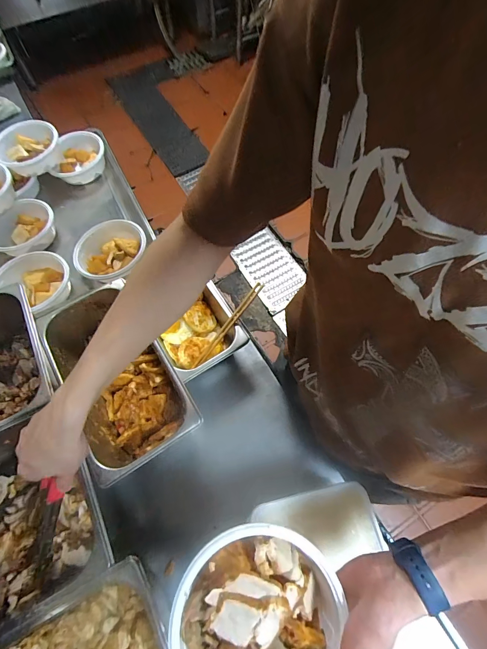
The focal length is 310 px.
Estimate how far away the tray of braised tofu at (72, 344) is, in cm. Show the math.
Edges: (67, 304), (154, 457)
Real size ≈ 32.0 cm
Apparent size = sqrt((154 - 67)^2 + (457 - 304)^2) = 176 px
Distance from the camera = focal length * real size / apparent size = 310 * 32.0 / 176 = 56.4 cm
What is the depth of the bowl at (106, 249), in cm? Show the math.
Edges: (73, 251), (144, 251)
Real size ≈ 16.9 cm
Apparent size = 144 - 73 = 71 px
Distance from the camera = focal length * real size / apparent size = 310 * 16.9 / 71 = 73.8 cm
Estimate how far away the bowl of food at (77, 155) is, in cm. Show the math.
Edges: (49, 171), (104, 171)
Real size ≈ 15.7 cm
Apparent size = 104 - 49 = 55 px
Distance from the camera = focal length * real size / apparent size = 310 * 15.7 / 55 = 88.5 cm
